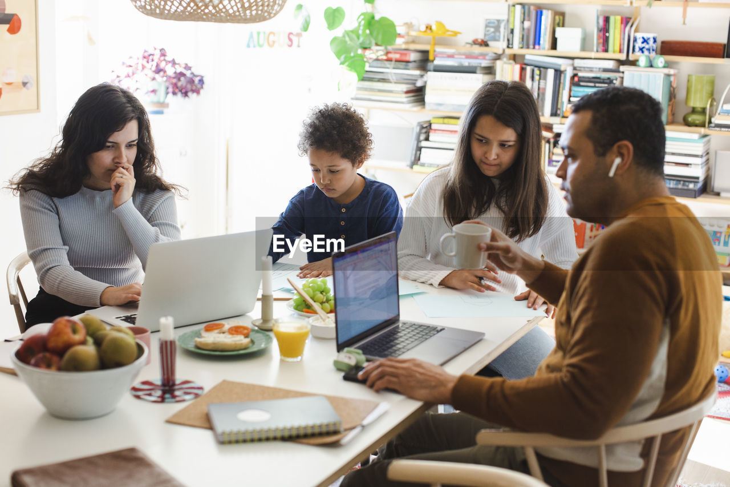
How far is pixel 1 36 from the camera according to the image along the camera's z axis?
2.87 meters

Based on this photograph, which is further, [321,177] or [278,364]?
[321,177]

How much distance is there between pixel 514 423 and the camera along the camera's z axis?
1.26 m

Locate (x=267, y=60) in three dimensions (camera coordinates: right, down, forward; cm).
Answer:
(-60, -113, 453)

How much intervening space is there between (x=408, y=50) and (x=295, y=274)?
2270mm

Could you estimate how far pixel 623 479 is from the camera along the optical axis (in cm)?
129

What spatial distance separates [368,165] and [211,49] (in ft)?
3.86

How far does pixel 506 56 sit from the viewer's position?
4.05 m

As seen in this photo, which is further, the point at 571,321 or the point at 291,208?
the point at 291,208

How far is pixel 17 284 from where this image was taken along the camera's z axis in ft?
7.35

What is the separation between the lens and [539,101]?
388cm

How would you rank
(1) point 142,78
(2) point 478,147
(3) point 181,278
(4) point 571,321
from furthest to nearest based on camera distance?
(1) point 142,78 > (2) point 478,147 > (3) point 181,278 > (4) point 571,321

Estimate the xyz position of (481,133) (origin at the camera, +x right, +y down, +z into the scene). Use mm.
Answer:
(358, -339, 2254)

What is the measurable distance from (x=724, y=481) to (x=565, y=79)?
2132 mm

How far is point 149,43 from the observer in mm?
4105

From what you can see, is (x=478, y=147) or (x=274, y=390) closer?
(x=274, y=390)

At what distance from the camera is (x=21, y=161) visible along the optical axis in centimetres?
306

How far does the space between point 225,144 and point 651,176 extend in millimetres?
3602

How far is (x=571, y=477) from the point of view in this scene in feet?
4.32

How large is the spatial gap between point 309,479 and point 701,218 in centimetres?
317

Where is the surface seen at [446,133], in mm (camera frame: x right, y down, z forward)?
(457, -619, 4113)

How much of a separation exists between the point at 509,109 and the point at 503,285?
55cm

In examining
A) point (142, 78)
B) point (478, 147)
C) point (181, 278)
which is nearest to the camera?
point (181, 278)
